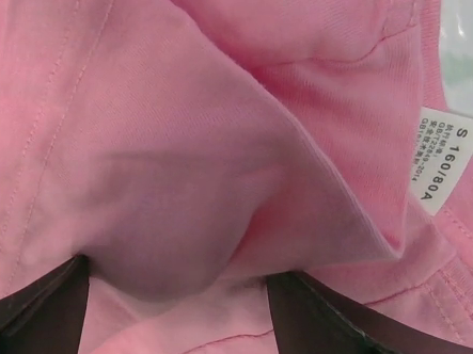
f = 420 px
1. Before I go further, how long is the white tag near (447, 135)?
3.1 centimeters.
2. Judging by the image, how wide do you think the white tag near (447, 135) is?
1.6 centimeters.
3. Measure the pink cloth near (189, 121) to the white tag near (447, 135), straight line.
7.4 centimeters.
